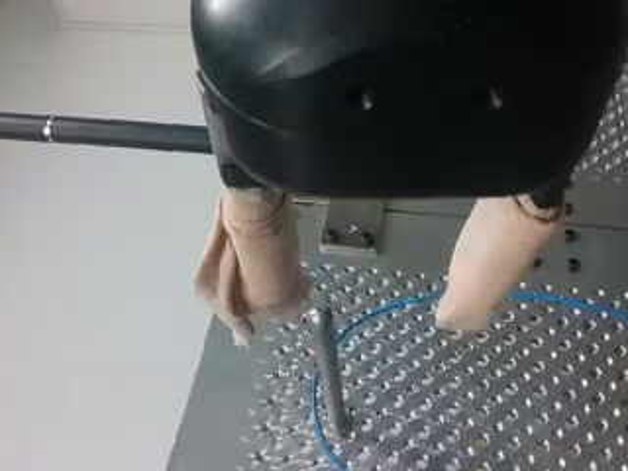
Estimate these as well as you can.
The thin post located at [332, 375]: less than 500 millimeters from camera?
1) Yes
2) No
1
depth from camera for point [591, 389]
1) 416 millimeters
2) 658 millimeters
1
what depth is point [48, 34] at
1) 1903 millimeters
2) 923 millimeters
1
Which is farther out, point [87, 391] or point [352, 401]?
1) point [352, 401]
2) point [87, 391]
2
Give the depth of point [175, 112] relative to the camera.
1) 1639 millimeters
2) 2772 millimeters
1
